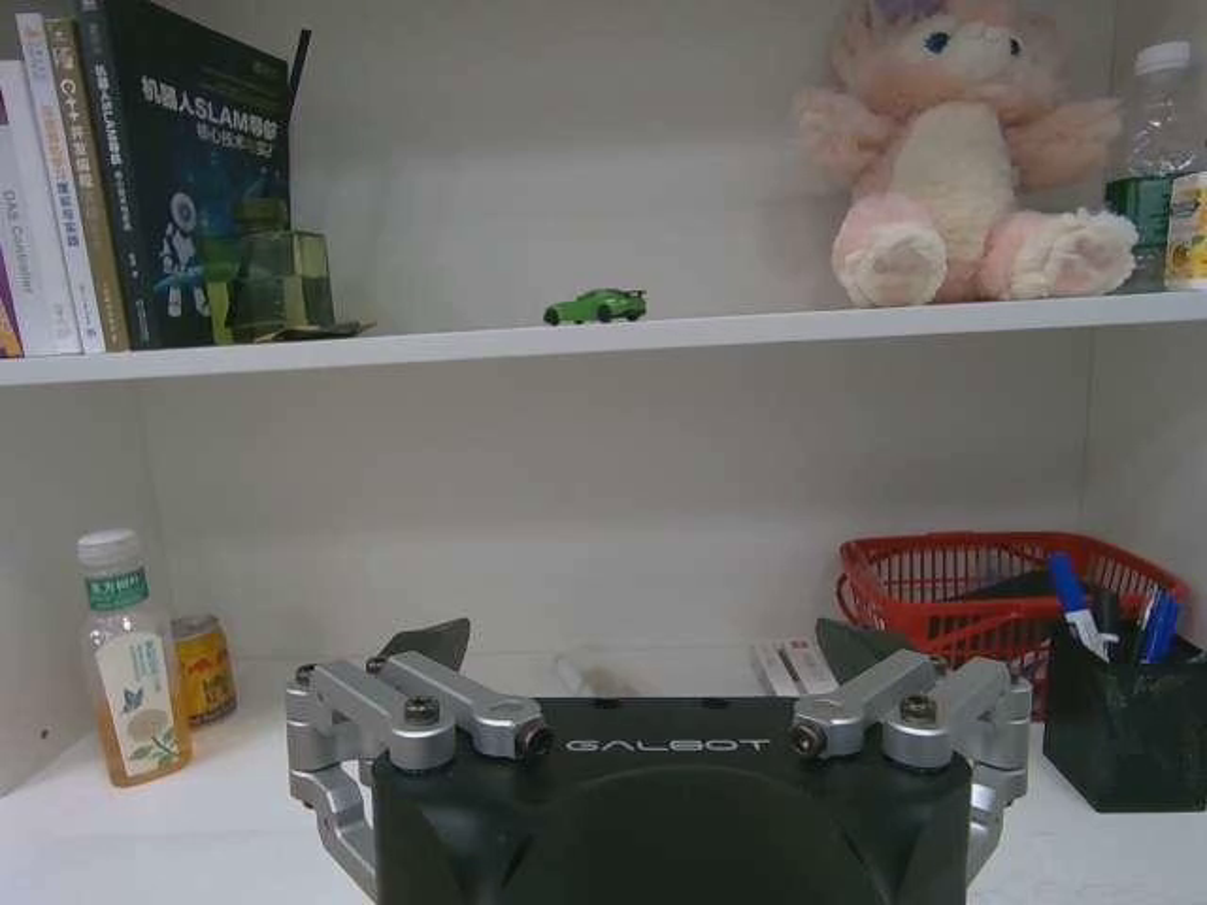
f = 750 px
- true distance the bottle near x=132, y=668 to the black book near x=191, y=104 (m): 0.454
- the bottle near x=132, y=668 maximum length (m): 0.206
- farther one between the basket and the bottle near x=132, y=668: basket
